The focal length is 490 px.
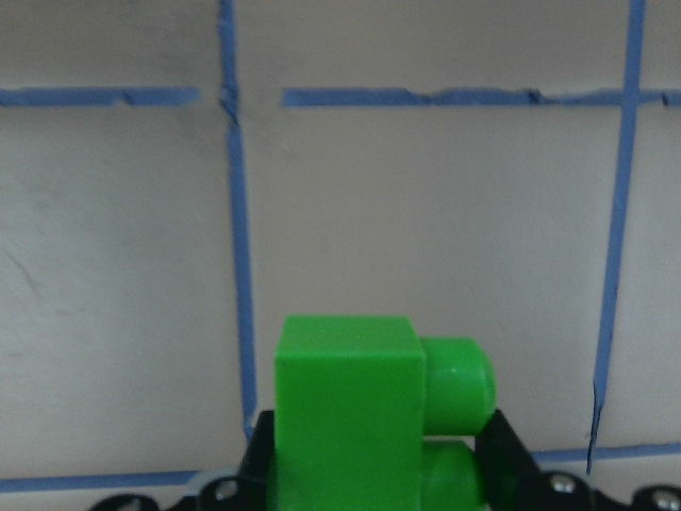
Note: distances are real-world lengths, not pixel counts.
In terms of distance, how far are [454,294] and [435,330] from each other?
1.06 inches

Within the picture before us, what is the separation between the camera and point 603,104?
298 mm

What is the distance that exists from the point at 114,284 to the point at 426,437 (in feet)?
0.75

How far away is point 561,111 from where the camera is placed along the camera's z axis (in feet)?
0.97

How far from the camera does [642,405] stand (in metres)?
0.35

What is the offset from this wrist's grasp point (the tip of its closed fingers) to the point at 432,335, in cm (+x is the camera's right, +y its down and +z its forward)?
(4.7, -0.5, 16.2)

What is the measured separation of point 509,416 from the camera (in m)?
0.34

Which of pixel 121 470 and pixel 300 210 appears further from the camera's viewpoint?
pixel 121 470

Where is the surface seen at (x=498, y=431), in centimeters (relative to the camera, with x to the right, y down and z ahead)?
(4.3, 4.8, 13.6)

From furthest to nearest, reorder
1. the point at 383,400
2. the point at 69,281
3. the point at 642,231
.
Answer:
the point at 642,231 > the point at 69,281 > the point at 383,400

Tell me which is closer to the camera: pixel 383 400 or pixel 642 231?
pixel 383 400

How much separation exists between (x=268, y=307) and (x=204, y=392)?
71 millimetres

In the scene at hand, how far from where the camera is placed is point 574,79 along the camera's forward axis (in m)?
0.29

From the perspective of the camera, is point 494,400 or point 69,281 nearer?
point 494,400

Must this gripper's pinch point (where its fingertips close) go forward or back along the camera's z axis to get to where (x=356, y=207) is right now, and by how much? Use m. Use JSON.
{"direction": "forward", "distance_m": 0.139}

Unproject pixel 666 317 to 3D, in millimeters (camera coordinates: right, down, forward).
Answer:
(219, 42, 334)

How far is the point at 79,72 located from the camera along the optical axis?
0.27 m

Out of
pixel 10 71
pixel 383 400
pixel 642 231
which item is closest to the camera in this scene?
pixel 383 400

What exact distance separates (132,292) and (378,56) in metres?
0.20

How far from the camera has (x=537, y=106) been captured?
29.5 centimetres

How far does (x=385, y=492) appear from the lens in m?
0.13

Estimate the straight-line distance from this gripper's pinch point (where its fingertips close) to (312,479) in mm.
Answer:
37

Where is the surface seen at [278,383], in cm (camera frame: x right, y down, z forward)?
(-1.6, 3.3, 12.6)

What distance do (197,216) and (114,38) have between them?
0.10m

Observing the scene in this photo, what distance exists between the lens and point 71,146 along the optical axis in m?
0.28

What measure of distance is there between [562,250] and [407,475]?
0.23m

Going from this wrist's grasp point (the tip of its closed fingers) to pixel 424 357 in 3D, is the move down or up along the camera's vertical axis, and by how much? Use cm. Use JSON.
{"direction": "up", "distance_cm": 3.2}
